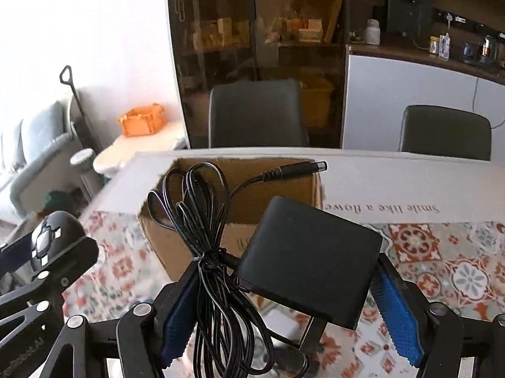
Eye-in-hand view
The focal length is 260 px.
Q: How wide does the black plug adapter measure? A rough figure will do.
A: 0.05 m
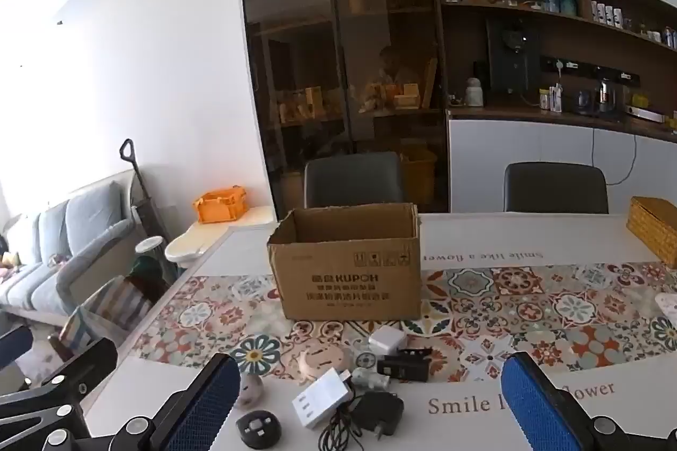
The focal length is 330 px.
Q: How wide does the brown cardboard box at [340, 263] measure? A rough figure will do.
A: 0.23 m
